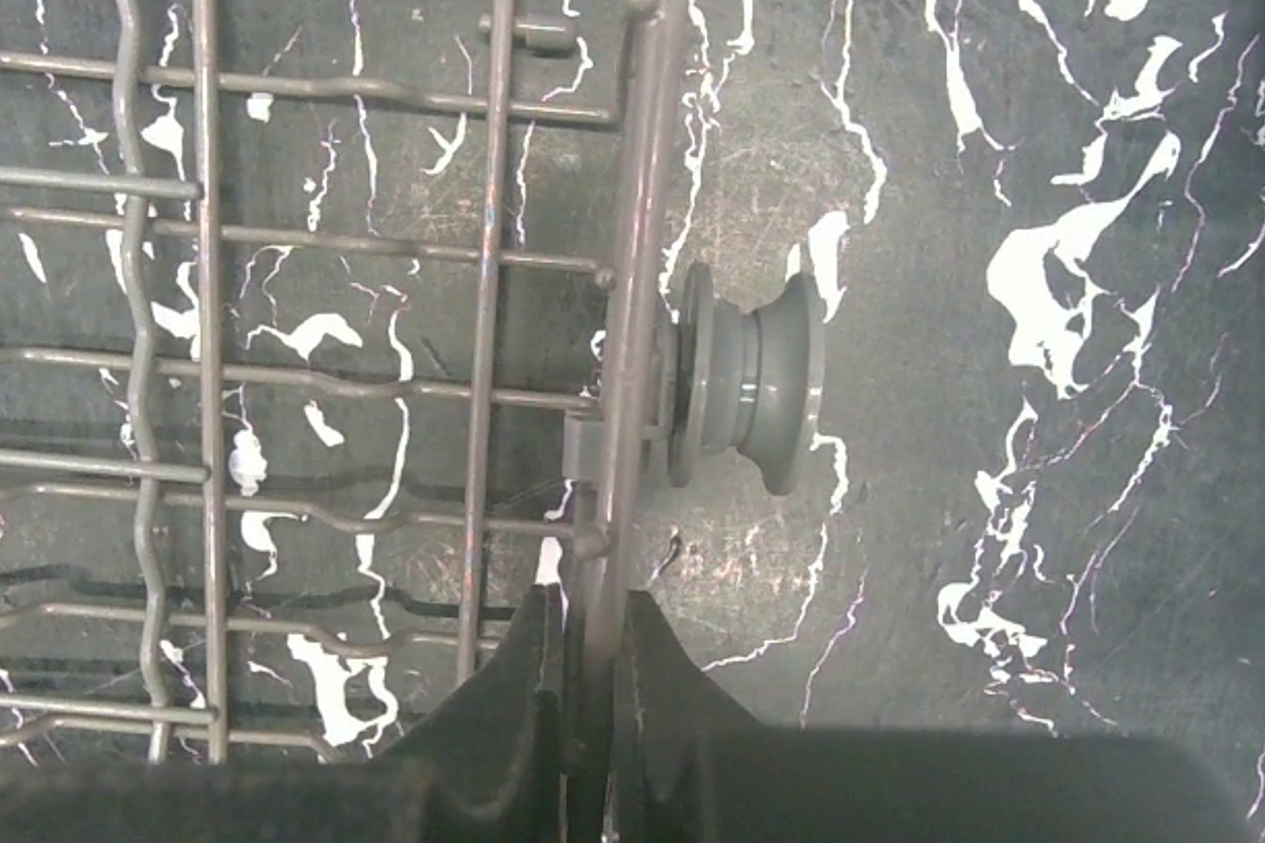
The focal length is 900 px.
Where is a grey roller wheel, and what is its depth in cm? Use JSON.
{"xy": [747, 352], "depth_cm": 15.3}
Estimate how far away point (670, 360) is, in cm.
15.3
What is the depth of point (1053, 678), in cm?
22.5
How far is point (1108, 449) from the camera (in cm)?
20.9
